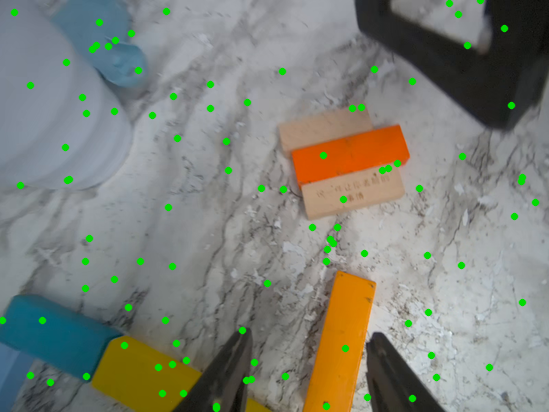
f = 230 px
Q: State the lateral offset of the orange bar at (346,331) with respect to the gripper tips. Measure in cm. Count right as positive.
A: +2.7
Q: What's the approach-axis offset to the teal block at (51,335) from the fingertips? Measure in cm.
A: 4.9
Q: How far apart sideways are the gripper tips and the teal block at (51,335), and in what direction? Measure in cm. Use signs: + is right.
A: -18.4
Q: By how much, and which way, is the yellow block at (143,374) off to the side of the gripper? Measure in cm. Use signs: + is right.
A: -10.7
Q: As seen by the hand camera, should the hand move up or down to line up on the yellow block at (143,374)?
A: down
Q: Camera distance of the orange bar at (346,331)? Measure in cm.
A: 15.4
